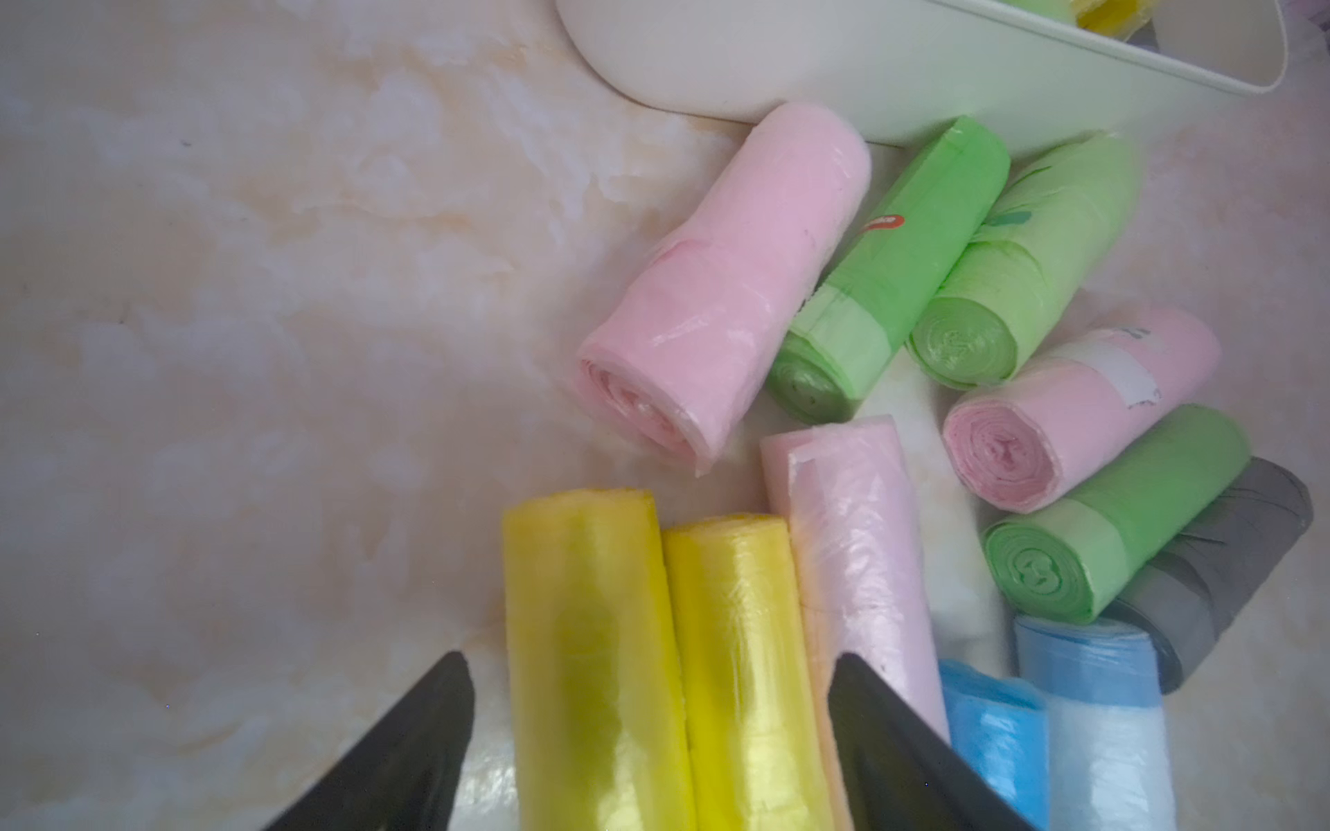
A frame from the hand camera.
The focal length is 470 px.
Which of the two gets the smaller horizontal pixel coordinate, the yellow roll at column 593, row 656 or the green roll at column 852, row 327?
the yellow roll
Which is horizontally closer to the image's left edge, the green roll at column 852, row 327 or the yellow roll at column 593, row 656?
the yellow roll
